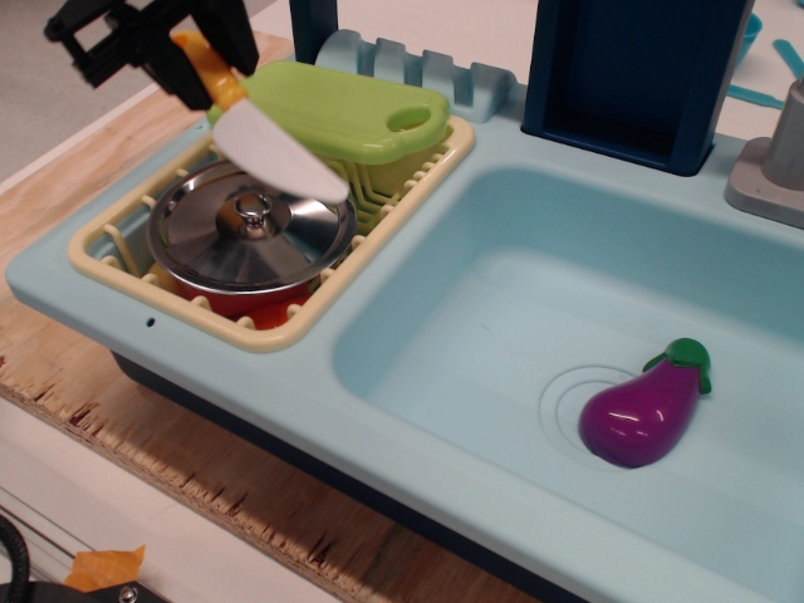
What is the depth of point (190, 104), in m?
0.35
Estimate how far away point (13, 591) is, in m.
0.27
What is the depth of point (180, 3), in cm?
33.0
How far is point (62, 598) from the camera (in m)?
0.27
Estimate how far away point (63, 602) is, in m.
0.26
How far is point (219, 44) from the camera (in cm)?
36.9
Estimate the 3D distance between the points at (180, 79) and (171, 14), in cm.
2.7
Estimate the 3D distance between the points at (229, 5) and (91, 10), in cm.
5.9
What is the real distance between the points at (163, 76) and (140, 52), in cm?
1.5
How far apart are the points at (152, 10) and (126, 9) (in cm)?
1.2
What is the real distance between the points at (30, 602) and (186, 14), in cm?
24.3
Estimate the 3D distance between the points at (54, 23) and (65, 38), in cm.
0.9
